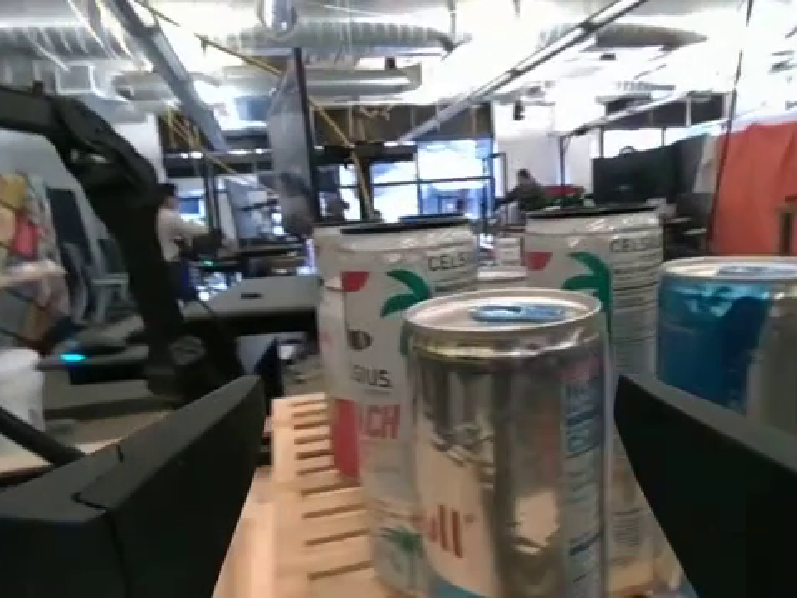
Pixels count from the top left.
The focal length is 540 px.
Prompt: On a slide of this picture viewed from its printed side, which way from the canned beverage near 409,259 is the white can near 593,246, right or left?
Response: Right.

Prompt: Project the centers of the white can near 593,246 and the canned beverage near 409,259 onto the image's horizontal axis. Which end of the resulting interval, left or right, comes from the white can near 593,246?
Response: Right.

